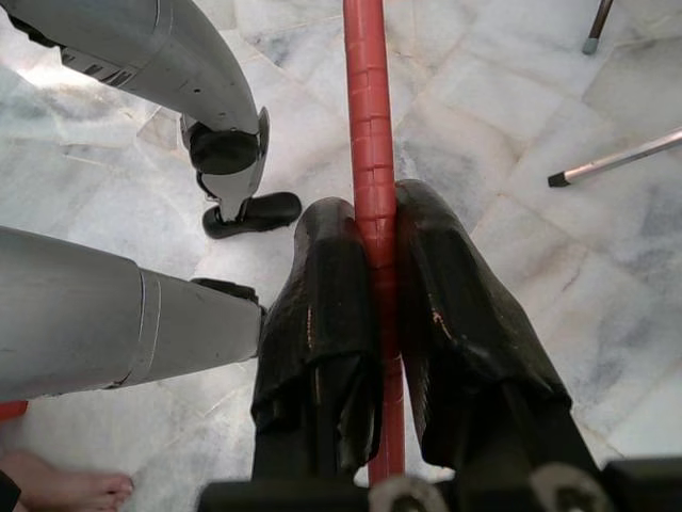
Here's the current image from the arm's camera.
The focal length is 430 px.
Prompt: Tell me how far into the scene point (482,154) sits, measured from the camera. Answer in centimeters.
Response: around 84.3cm

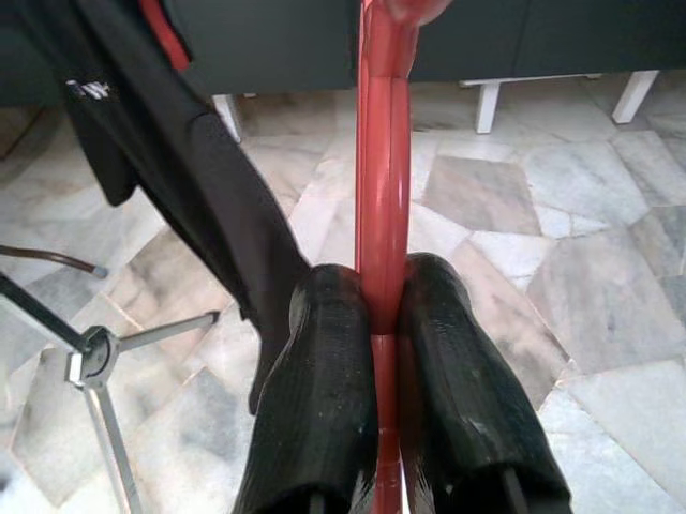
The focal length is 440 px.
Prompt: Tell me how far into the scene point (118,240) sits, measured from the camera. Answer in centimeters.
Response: around 108.0cm

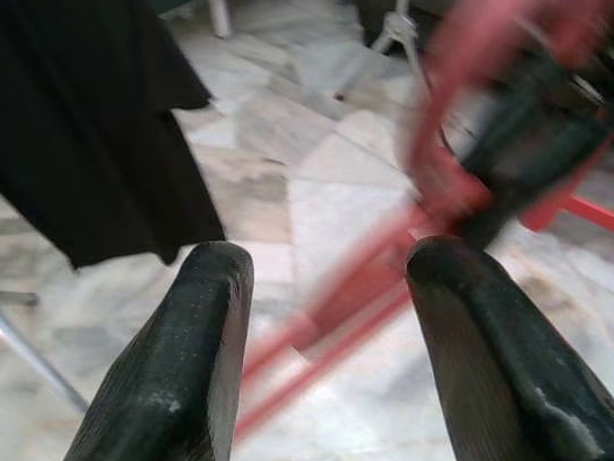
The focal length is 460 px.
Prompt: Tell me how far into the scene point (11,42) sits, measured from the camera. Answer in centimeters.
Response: around 52.2cm

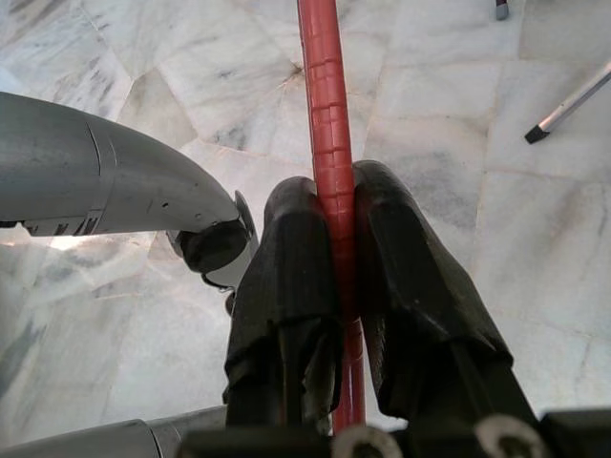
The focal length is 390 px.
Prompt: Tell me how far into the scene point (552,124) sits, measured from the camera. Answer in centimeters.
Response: around 70.5cm

